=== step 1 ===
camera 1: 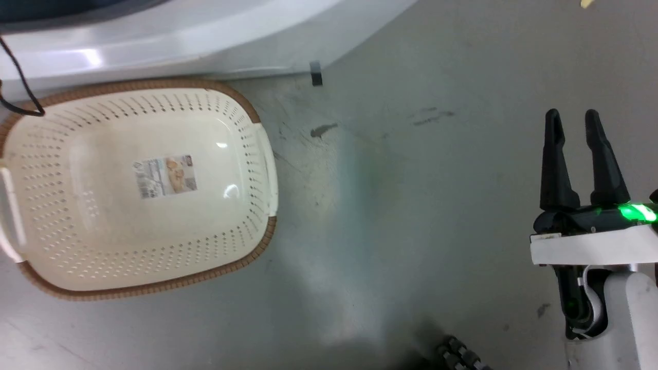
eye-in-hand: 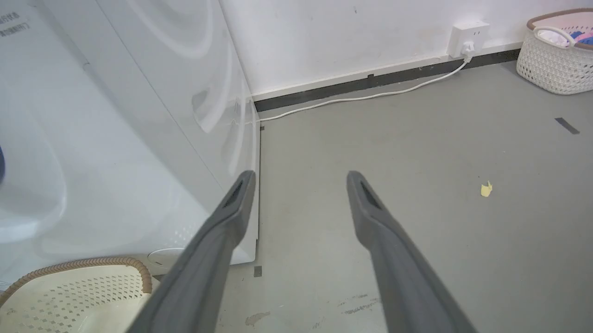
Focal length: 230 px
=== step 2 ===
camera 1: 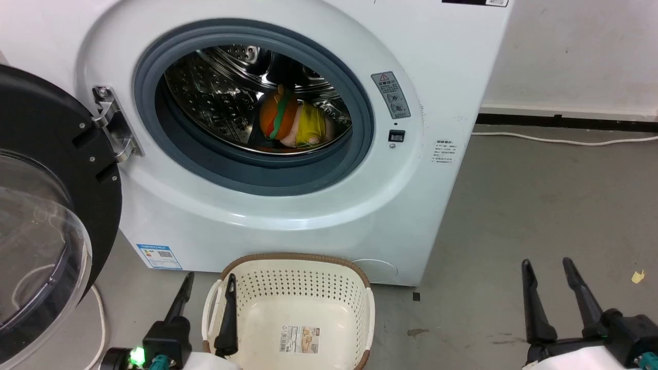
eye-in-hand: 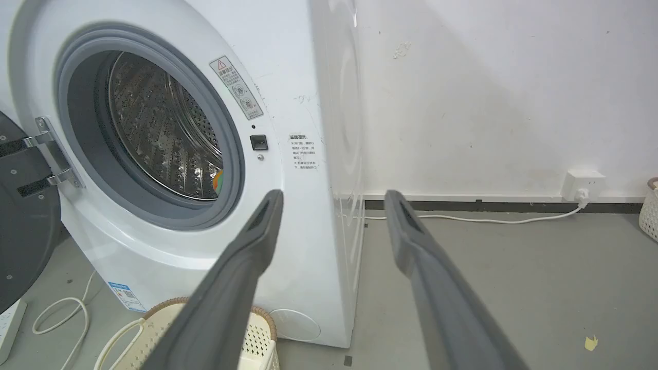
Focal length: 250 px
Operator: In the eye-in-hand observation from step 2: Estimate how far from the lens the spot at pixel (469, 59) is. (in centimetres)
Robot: 67.6 centimeters.
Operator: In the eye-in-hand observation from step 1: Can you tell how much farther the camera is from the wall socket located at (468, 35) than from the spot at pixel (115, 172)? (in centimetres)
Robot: 43.1 centimeters.
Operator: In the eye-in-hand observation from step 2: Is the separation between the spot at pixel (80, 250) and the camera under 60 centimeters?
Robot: No.
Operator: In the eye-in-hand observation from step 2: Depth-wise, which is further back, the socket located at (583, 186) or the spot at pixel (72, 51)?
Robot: The socket located at (583, 186).
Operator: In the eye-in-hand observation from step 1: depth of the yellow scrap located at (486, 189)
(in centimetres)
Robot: 47.5 centimeters.
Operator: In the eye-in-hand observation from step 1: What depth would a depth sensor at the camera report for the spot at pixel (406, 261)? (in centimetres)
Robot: 6.7 centimeters.
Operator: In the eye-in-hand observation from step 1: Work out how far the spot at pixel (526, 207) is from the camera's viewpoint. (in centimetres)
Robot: 43.3 centimeters.
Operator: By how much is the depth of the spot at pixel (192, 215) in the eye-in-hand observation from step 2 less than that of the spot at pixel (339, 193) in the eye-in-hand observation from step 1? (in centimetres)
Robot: 8.1 centimeters.
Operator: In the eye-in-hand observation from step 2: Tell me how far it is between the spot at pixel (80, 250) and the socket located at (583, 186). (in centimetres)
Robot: 183.5 centimeters.
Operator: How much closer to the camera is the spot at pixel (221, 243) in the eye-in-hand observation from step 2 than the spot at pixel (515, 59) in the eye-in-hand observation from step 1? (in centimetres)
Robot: 28.0 centimeters.
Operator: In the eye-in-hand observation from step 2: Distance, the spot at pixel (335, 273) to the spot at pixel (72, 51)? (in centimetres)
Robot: 51.4 centimeters.
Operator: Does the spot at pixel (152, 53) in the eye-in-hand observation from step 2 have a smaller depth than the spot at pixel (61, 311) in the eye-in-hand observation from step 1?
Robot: Yes.
